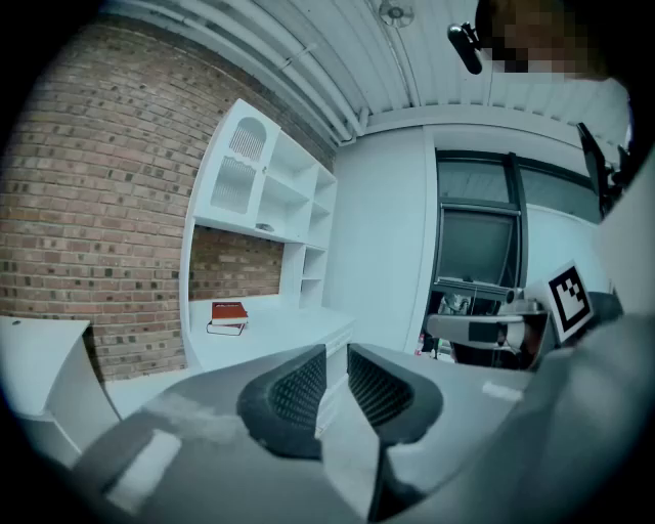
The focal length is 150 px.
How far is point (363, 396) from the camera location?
0.262 ft

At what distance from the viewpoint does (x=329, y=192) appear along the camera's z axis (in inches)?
51.06

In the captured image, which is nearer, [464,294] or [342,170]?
[464,294]

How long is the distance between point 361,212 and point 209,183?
49.91 inches

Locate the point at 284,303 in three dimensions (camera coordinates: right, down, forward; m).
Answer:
(-0.369, 0.295, 1.154)

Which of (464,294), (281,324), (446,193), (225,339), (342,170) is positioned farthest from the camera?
(342,170)

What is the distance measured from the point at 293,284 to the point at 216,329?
1.991 ft

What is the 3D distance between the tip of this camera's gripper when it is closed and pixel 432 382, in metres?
0.070

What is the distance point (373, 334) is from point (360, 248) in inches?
32.31

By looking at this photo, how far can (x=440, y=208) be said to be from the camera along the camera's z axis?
1.299 m

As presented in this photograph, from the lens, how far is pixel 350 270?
149.0 cm

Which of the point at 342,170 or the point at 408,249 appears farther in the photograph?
the point at 342,170

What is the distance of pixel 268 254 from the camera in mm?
1166

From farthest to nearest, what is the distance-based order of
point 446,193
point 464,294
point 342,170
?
point 342,170
point 446,193
point 464,294

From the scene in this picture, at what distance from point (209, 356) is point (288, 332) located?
40.0 centimetres

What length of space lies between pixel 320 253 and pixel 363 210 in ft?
2.014

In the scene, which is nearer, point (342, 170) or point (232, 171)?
point (232, 171)

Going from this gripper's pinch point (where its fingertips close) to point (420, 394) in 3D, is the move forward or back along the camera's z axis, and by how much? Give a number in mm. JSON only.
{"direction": "back", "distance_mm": 64}

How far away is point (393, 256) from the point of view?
129.5 cm

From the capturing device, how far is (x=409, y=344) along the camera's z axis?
3.844 feet

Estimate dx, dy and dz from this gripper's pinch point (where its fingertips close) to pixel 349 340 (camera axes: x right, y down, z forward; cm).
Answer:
(12.6, 50.2, 96.6)

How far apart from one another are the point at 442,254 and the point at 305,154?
4.976 feet

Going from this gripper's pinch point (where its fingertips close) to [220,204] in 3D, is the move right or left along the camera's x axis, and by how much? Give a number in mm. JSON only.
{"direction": "left", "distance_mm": 499}

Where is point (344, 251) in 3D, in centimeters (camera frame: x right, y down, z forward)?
(13.0, -14.4, 153.6)

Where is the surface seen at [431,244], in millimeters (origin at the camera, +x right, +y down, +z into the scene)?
(825, -178, 1140)

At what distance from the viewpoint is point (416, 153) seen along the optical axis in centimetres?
119.7

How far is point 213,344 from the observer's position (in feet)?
1.629
